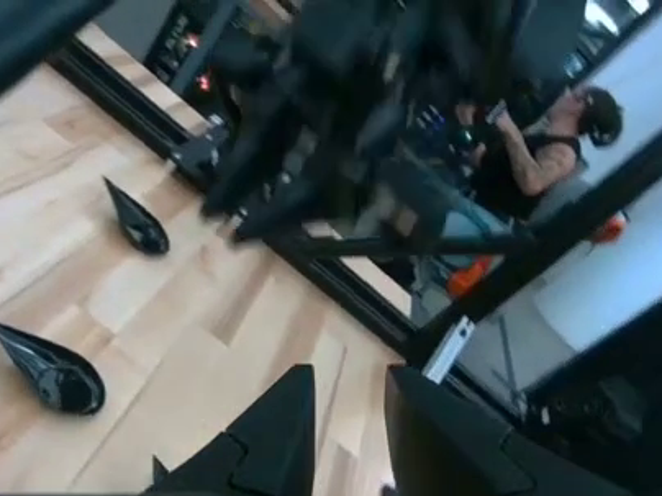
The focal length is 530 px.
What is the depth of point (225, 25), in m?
1.926
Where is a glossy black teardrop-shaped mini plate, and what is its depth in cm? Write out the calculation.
Position in the image: (63, 377)
Edge pixels: (31, 388), (53, 344)
Size in pixels = √((53 - 31)² + (388 - 344)²) = 49 px
True size ≈ 3.5 cm
Distance from the camera = focal length · true size / size in pixels = 530 · 3.5 / 49 = 37.9 cm
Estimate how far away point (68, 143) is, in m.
0.592
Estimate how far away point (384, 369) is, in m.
0.714
